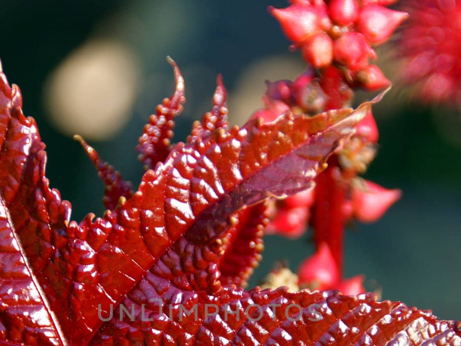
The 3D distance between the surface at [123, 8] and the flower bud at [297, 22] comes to 25 cm.
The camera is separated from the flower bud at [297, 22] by 32 cm.
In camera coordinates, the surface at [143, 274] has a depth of 30 cm.
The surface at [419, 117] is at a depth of 52 cm.
